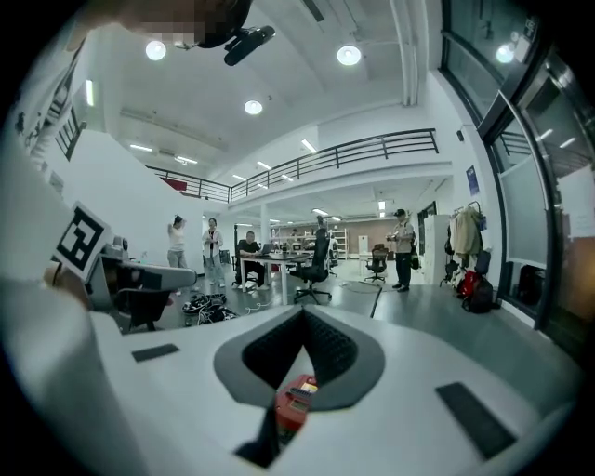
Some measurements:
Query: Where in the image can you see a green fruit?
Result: no green fruit in view
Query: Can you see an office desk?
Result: yes
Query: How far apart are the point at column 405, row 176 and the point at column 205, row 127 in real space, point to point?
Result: 25.5 ft
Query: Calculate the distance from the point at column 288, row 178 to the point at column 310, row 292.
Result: 12.6 ft
